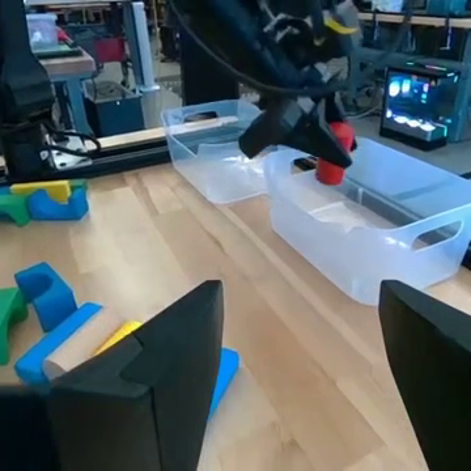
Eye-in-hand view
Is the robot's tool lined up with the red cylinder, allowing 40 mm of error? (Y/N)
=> N
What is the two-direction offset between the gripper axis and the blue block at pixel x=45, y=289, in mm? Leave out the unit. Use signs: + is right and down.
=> (-197, 118)
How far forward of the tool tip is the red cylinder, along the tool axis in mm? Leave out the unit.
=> 333
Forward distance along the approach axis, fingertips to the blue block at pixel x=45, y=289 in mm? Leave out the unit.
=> 231
